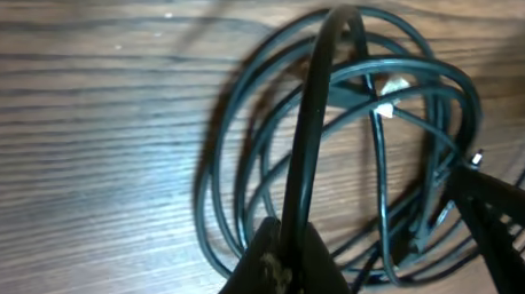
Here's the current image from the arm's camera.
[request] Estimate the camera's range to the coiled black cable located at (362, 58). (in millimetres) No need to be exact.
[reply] 146 millimeters
